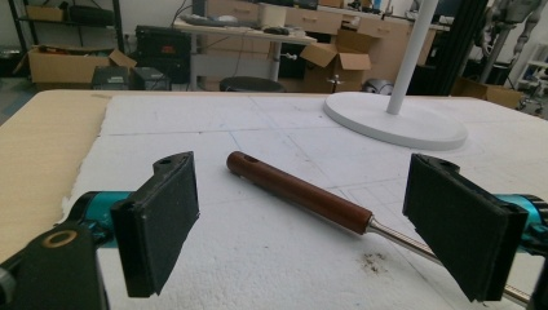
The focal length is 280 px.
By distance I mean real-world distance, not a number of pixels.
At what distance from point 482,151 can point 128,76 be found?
1.597 meters

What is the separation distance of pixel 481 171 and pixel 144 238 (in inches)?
14.38

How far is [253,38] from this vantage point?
155.6cm

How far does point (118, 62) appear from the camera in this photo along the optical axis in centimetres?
210.2

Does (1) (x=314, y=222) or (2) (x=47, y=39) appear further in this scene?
(2) (x=47, y=39)

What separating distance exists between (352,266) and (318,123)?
24.5 centimetres

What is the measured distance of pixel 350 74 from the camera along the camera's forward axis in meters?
2.318

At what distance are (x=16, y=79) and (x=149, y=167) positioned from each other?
291.9cm

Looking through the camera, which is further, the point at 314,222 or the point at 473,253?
the point at 314,222

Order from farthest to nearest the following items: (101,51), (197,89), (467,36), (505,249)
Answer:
(101,51) → (197,89) → (467,36) → (505,249)

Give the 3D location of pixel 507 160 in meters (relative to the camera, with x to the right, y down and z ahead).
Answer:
(0.294, 0.008, 0.351)

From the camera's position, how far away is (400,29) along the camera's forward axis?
3.009 meters

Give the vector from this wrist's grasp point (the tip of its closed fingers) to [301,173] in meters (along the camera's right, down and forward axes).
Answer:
(0.016, 0.010, 0.148)

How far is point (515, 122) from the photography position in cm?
52.8

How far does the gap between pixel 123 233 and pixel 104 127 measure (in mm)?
281

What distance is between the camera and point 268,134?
1.087ft

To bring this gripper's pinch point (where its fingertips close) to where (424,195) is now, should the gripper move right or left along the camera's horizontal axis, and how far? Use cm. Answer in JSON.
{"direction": "right", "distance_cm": 3.9}

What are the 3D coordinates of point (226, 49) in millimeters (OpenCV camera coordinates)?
(-367, -816, 2172)

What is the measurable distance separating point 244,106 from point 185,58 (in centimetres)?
234.4

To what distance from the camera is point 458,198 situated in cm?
7.5

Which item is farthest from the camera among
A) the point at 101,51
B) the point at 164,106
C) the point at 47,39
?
the point at 47,39

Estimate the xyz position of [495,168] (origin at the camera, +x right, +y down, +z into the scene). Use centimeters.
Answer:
(25.9, 1.6, 32.5)

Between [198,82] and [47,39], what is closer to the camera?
[198,82]

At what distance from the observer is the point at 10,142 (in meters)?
0.284

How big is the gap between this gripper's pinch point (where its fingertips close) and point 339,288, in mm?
84

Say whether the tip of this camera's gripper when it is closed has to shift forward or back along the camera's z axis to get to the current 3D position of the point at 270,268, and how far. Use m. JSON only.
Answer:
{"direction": "forward", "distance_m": 0.049}

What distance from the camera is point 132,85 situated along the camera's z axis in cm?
145.0
